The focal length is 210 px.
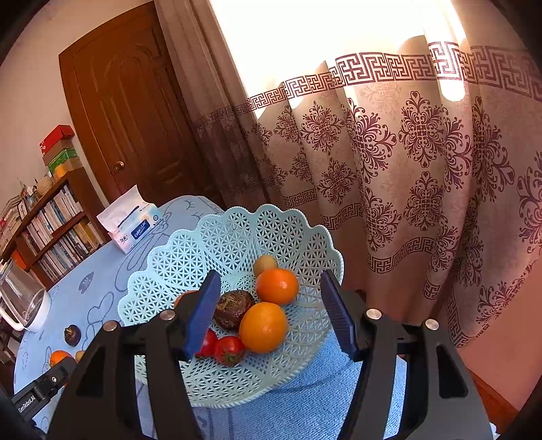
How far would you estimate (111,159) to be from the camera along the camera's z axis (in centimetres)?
104.6

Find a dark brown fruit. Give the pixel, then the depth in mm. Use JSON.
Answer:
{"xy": [232, 309], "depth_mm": 168}

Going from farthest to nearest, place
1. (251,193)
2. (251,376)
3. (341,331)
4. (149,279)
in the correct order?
(251,193) → (149,279) → (251,376) → (341,331)

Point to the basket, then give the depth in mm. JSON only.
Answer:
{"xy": [233, 237], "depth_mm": 253}

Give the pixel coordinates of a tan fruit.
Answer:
(265,264)

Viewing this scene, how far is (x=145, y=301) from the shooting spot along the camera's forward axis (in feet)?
0.60

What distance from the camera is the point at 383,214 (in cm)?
34.4

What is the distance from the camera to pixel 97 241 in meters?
1.01

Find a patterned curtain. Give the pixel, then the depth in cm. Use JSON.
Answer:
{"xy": [406, 169], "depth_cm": 31.1}

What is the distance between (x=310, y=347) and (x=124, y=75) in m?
1.60

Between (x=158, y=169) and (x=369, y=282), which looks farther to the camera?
(x=158, y=169)

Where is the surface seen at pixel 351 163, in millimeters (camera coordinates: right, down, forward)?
(236, -166, 542)

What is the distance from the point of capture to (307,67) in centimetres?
40.6

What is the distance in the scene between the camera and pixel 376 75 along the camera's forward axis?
0.22 metres

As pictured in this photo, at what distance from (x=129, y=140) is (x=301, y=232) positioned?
138.2 centimetres

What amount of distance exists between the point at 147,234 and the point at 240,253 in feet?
0.93

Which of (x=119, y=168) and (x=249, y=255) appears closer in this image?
(x=249, y=255)

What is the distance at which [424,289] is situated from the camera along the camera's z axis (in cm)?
32.3

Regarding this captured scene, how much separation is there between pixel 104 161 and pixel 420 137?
1.58 m

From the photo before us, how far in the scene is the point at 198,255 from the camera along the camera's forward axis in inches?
9.71

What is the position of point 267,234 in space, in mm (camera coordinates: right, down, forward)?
(-1, 14, 238)
